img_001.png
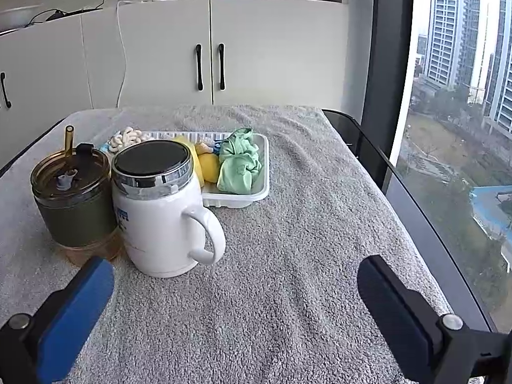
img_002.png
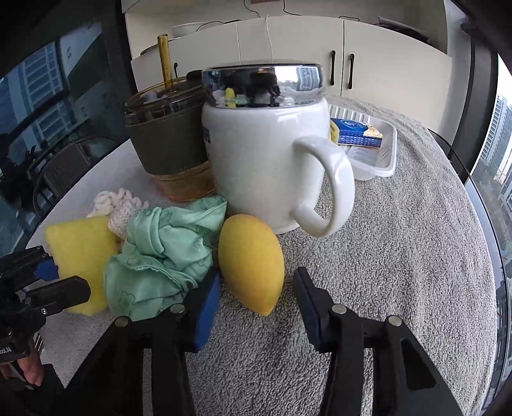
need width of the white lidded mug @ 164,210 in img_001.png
It measures about 0.085 m.
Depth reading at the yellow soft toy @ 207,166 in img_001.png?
Looks like 0.429 m.
